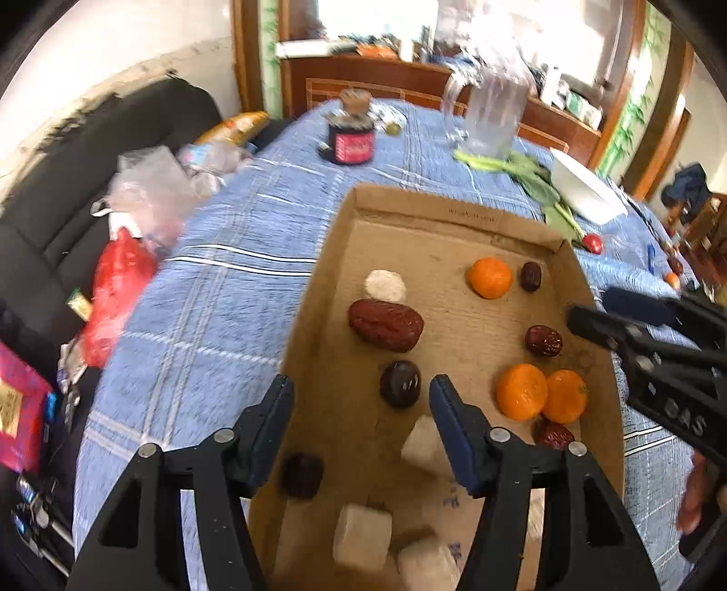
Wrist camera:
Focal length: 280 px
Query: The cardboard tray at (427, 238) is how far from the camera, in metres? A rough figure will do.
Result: Approx. 0.23 metres.
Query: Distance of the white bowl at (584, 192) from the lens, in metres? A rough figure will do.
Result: Approx. 0.26 metres.
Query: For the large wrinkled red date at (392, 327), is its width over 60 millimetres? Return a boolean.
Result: False
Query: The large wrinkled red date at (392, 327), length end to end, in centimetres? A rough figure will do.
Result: Approx. 4 centimetres.
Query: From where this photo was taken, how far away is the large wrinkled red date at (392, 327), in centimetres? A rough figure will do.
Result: Approx. 15 centimetres.
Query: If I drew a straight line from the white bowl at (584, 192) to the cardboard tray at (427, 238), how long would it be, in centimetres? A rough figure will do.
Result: Approx. 25 centimetres.
